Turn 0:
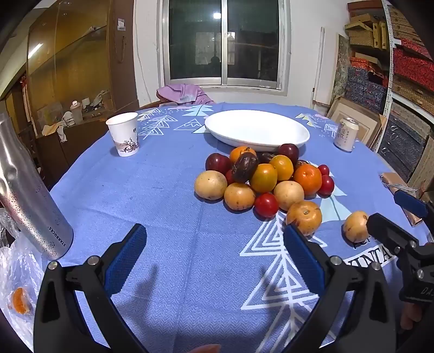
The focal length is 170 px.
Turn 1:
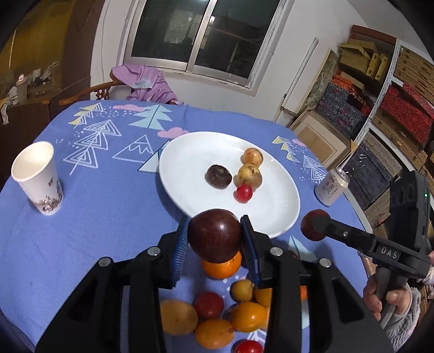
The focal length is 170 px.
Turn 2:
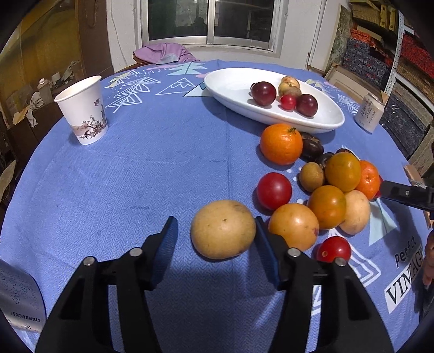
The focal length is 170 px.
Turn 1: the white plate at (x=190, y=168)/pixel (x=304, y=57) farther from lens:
Pixel (x=304, y=57)
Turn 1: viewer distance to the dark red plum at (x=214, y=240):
10 centimeters
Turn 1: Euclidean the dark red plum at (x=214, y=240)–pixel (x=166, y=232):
13 centimeters
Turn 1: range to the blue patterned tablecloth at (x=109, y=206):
20 centimeters
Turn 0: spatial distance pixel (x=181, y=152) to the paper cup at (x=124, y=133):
13 centimeters
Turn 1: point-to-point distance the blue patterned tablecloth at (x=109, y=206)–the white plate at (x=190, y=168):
15 centimeters
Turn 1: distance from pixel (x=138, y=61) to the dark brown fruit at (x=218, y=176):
135 centimeters
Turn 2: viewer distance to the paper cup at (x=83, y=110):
15 centimeters
